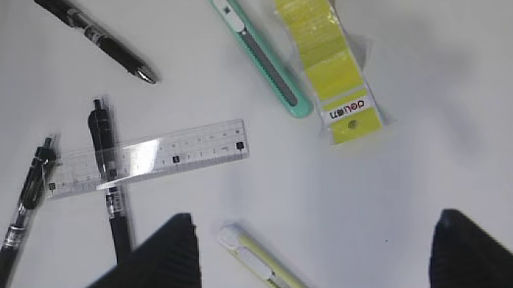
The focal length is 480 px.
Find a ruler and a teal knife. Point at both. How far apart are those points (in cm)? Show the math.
Ruler: at (219, 143), depth ≈ 36.0 cm
Teal knife: at (256, 45), depth ≈ 35.1 cm
Difference across the image ≈ 7.8 cm
Depth difference = 36.0 - 35.1 = 0.9 cm
Straight-line distance = sqrt(difference across the image^2 + depth difference^2) = sqrt(7.8^2 + 0.9^2) = 7.9 cm
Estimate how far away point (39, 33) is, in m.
0.40
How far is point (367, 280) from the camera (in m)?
0.33
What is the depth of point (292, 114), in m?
0.34
